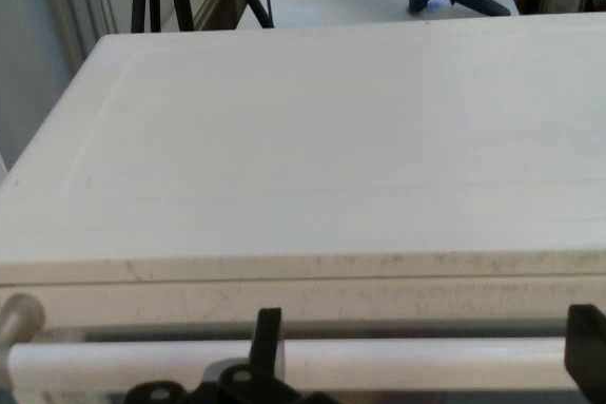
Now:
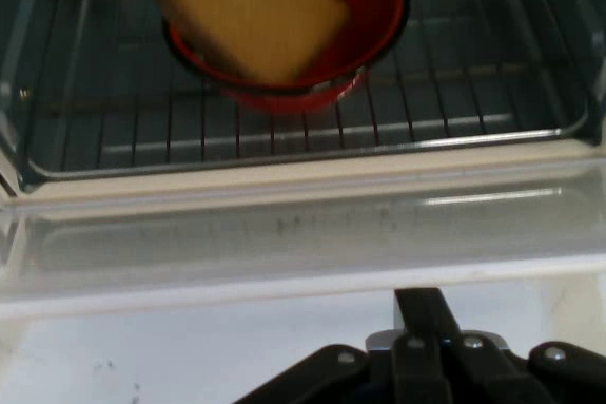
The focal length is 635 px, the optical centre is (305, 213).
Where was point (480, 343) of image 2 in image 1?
on the gripper
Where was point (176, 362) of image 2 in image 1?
out of view
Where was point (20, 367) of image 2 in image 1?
out of view
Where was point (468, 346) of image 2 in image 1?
on the gripper
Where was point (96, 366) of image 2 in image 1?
out of view
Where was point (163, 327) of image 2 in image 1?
out of view
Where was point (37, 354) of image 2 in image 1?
out of view
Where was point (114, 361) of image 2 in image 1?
out of view
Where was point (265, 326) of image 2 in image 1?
out of view
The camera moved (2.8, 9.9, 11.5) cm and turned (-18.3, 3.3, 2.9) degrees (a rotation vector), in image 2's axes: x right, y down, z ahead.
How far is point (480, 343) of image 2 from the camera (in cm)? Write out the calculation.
In image 1: it moves with the camera, so can't triangulate
Estimated depth ≈ 13.9 cm
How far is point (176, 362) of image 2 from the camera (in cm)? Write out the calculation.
In image 1: out of view, so can't triangulate
Estimated depth ≈ 40.1 cm
